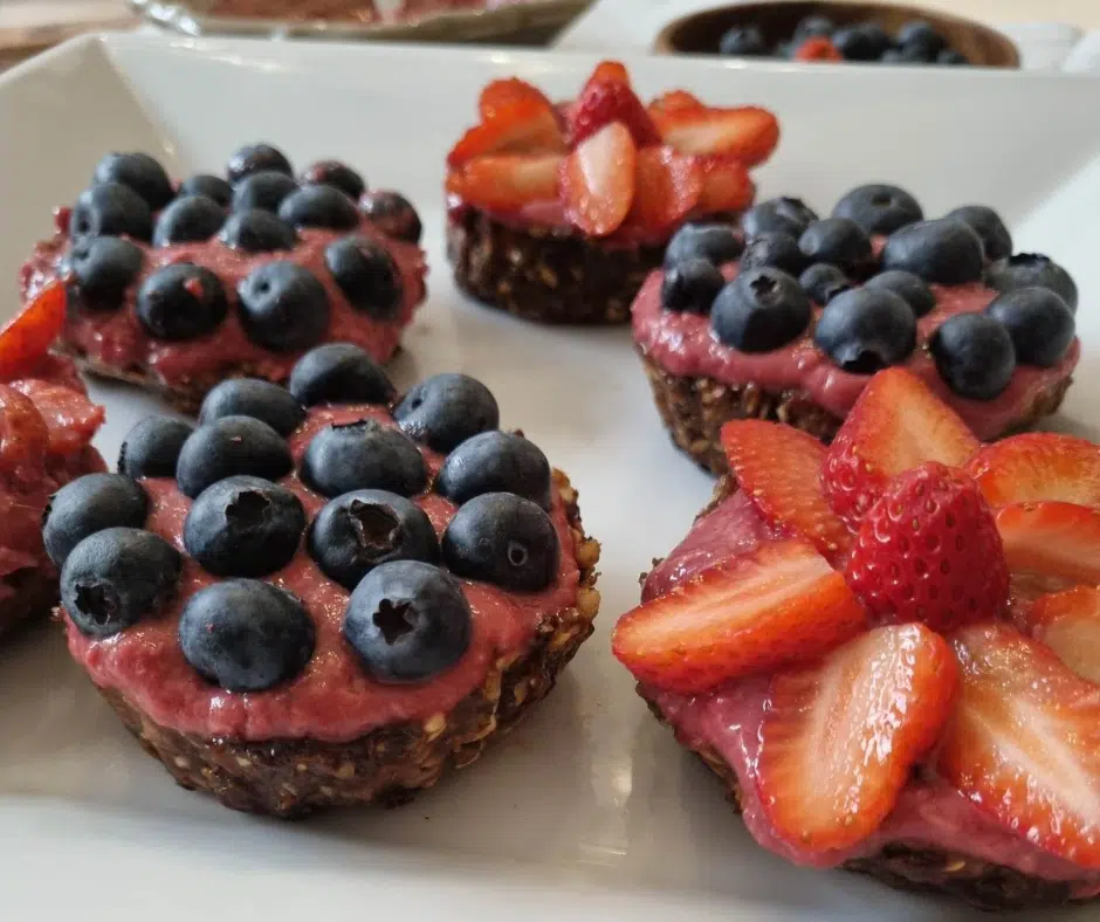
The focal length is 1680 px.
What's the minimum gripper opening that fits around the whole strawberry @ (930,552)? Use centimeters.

About 2.0 cm, judging by the image.

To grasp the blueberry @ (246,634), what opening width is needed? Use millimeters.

Just about 17 mm.

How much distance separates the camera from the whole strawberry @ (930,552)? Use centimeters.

Roughly 20.6 cm from the viewpoint.

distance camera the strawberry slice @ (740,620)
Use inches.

The strawberry slice @ (740,620) sits about 8.3 in away.

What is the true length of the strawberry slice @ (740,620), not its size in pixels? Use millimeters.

About 31 mm.

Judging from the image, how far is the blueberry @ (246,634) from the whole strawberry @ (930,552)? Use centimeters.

roughly 8.5 cm

